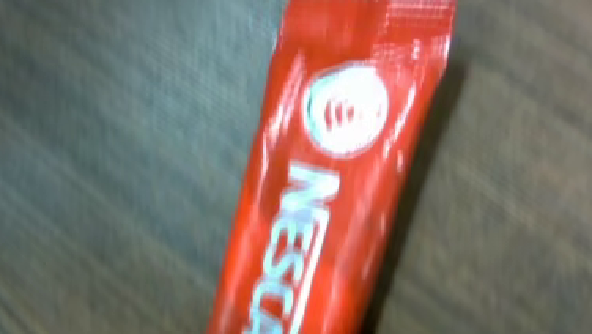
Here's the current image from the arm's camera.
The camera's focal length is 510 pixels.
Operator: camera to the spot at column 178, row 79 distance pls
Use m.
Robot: The spot at column 178, row 79 sits about 0.111 m away.
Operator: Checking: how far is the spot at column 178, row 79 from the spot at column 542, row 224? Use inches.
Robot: About 3.0 in.
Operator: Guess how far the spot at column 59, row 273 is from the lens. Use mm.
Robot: The depth is 112 mm.
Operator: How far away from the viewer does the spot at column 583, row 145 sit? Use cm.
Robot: Roughly 9.8 cm.
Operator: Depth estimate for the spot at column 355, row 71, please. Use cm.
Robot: Estimated at 9.6 cm.
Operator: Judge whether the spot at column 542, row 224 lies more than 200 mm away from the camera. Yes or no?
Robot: no
